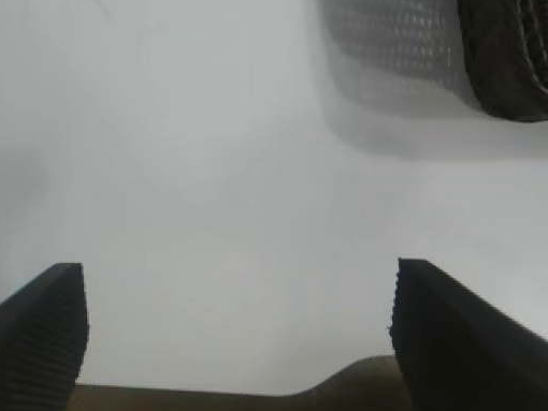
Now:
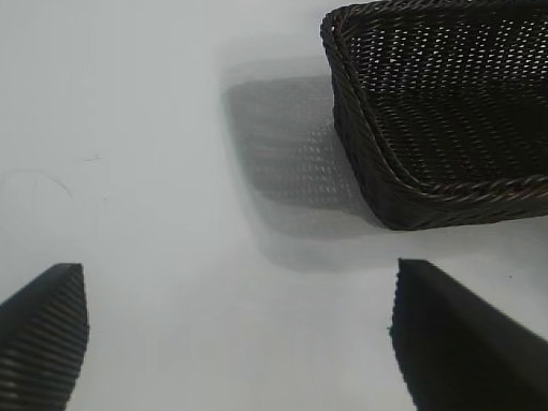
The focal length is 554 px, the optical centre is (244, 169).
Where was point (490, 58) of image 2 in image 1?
out of view
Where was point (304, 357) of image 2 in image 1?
[356, 257]
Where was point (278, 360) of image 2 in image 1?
[326, 255]
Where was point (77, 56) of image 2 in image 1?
out of view
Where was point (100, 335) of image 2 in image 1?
[130, 196]
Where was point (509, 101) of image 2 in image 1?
out of view
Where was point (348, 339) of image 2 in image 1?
[410, 244]
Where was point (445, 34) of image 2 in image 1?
out of view
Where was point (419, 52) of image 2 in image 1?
out of view
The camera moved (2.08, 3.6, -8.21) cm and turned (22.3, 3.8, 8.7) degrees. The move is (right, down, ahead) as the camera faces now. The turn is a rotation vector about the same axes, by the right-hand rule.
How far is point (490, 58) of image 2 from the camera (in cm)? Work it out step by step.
Same point in image 1: out of view, so can't triangulate
Depth ≈ 50.7 cm
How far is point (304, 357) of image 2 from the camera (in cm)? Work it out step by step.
Same point in image 1: (356, 257)
Lens distortion: small
Corrected for the turn = (356, 257) rotated by (-22.3, -3.8, -8.7) degrees = (363, 483)
Parallax in y = 483 - 357 = 126 px
Pixels from centre = 483 - 169 = 314 px
Depth = (focal length * move down - pixels from centre * move ahead) / parallax = (554 * 3.6 - 314 * (-8.21)) / 126 = (1994.4 - (-2577.94)) / 126 = 4572.34 / 126 = 36.3 cm
